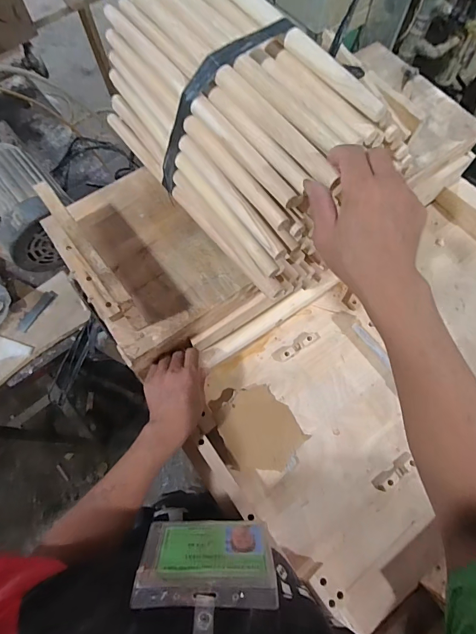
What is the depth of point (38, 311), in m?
0.88
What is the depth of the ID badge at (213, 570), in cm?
28.9
